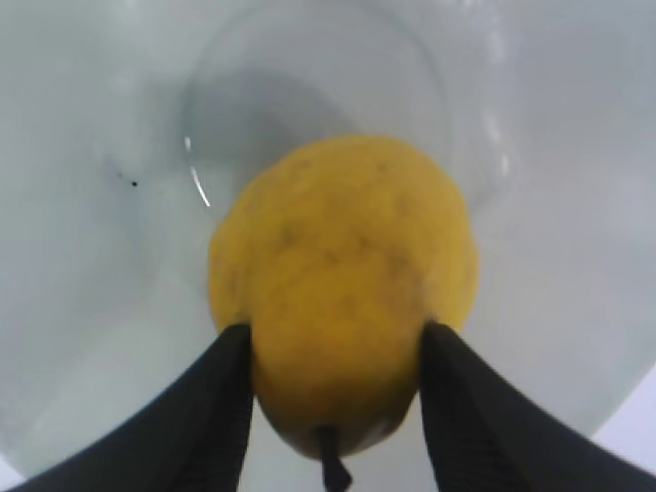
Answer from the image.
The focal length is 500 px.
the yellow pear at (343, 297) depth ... 10.0cm
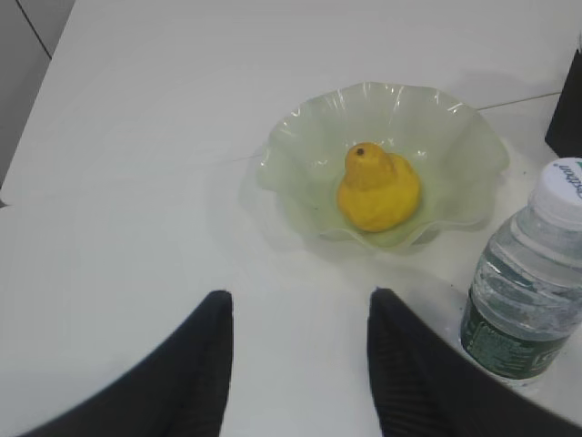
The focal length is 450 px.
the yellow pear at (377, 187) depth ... 37.4cm
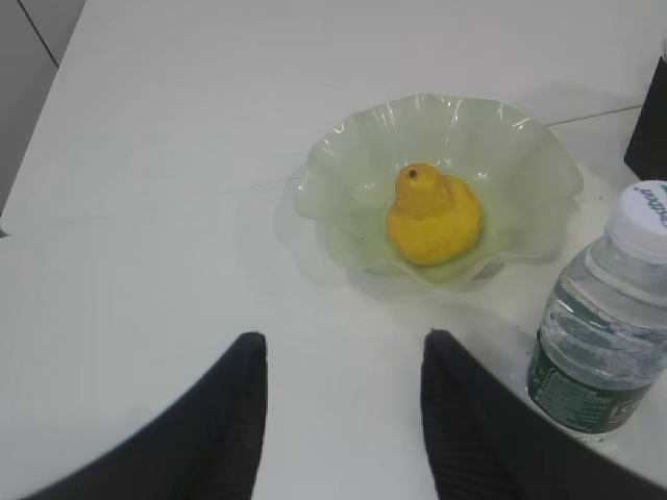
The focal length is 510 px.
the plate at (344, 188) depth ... 46.4cm
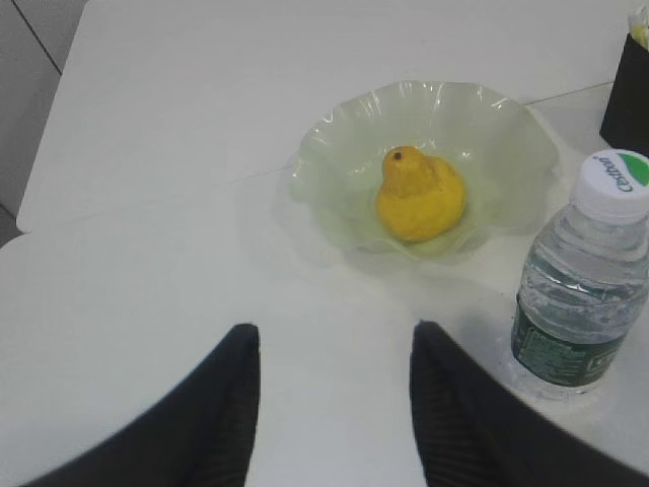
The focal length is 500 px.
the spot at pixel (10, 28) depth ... 82.6cm
